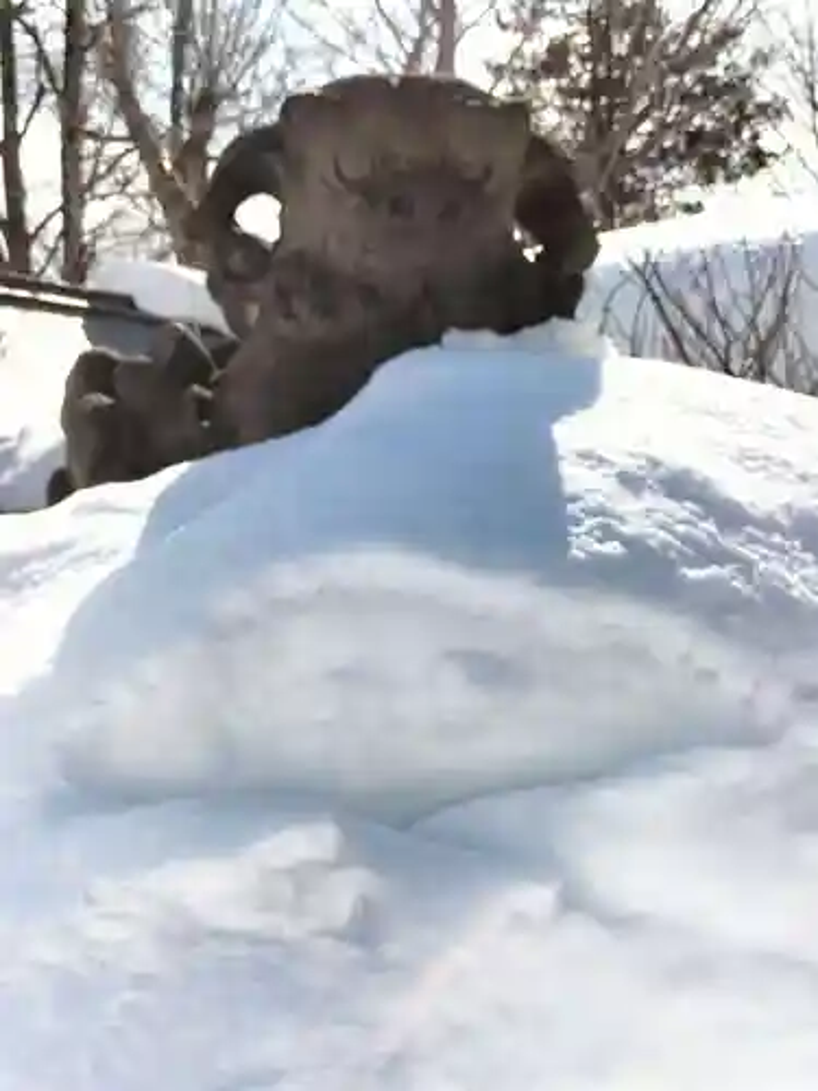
The camera sees the stone komainu statue at pixel [339, 269] at a depth of 3.66 metres.
In camera coordinates, the spot at [123, 657] has a depth of 2.99 metres.
The stone komainu statue at pixel [339, 269] and the spot at [790, 577] are 0.93 metres apart.
